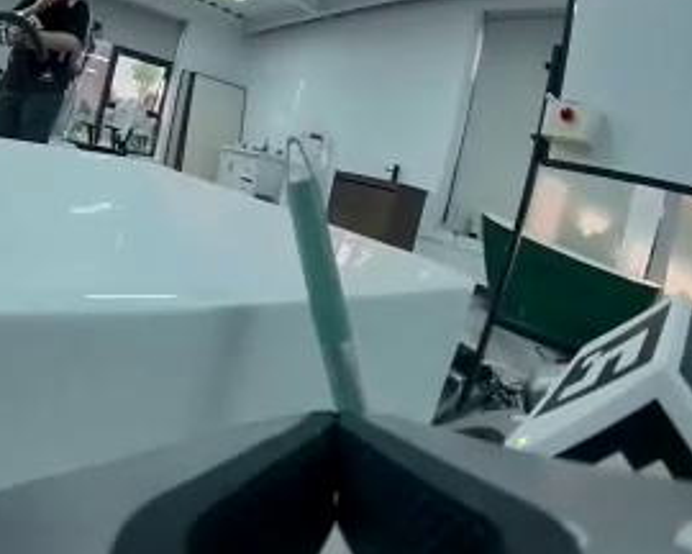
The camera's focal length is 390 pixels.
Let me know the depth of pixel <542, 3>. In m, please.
2.285 meters
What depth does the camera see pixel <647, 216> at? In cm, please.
203.8 centimeters
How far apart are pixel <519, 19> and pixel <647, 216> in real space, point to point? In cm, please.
174.4 centimeters
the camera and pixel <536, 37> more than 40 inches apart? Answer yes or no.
yes
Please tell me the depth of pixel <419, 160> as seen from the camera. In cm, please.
304.3 centimeters
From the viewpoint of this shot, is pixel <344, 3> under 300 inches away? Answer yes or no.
yes
